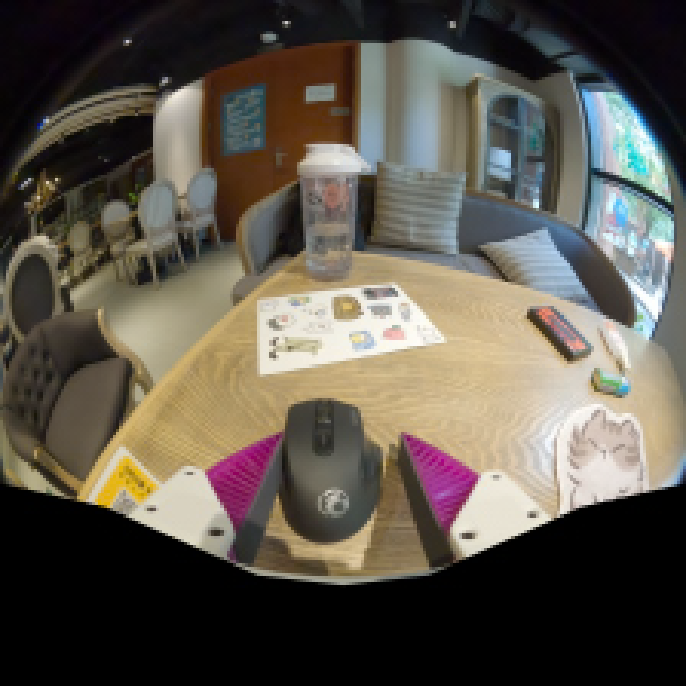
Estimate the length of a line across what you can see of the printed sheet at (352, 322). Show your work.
Physical span ≈ 22.3 cm
Endpoints: (257, 339), (420, 310)
Apparent span = √((420 - 257)² + (339 - 310)²) = 166 px
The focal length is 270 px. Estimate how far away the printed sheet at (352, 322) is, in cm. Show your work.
Depth = focal length × physical span / apparent span = 270 × 22.3 / 166 = 36.3 cm
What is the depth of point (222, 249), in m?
2.891
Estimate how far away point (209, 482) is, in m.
0.092
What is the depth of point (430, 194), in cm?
106.8
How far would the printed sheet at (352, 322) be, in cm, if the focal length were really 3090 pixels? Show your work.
Depth = focal length × physical span / apparent span = 3090 × 22.3 / 166 = 415.1 cm
